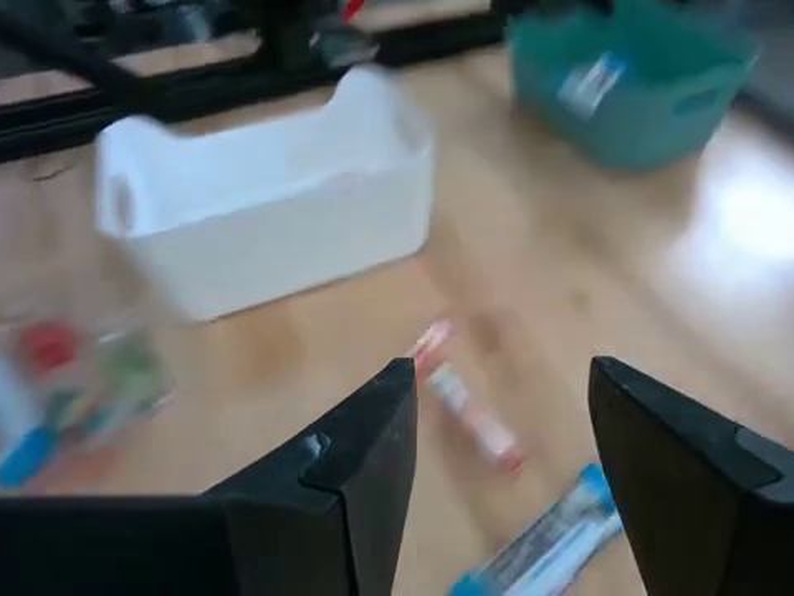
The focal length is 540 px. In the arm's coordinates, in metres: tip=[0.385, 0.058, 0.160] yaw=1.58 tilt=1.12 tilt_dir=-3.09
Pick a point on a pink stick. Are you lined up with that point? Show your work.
Pink stick: at (470, 406)
Going straight down, the gripper lands: below the image
Error right in the image ≈ -0.020 m
Error up in the image ≈ 0.094 m
Image right, in the arm's axes = (cos(yaw), sin(yaw)) = (cos(1.58), sin(1.58)) = (-0.009, 1.000)
Image up, in the arm's axes = (-sin(yaw), cos(yaw)) = (-1.000, -0.009)
Move = error right · image right + error up · image up = -0.020 · (-0.009, 1.000) + 0.094 · (-1.000, -0.009) = (-0.094, -0.021) m
Target = tip + move = (0.385, 0.058) + (-0.094, -0.021) = (0.291, 0.037) m
Distance to move = √((-0.094)² + (-0.021)²) = 0.096 m
Lined up (within 0.02 m)? 0.096 ≥ 0.02, so no
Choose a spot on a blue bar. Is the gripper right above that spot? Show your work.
Blue bar: at (545, 538)
Going straight down, the gripper lands: below the image
Error right in the image ≈ 0.013 m
Error up in the image ≈ 0.024 m
Image right, in the arm's axes = (cos(yaw), sin(yaw)) = (cos(1.58), sin(1.58)) = (-0.009, 1.000)
Image up, in the arm's axes = (-sin(yaw), cos(yaw)) = (-1.000, -0.009)
Move = error right · image right + error up · image up = 0.013 · (-0.009, 1.000) + 0.024 · (-1.000, -0.009) = (-0.024, 0.013) m
Target = tip + move = (0.385, 0.058) + (-0.024, 0.013) = (0.361, 0.071) m
Distance to move = √((-0.024)² + 0.013²) = 0.027 m
Lined up (within 0.02 m)? 0.027 ≥ 0.02, so no
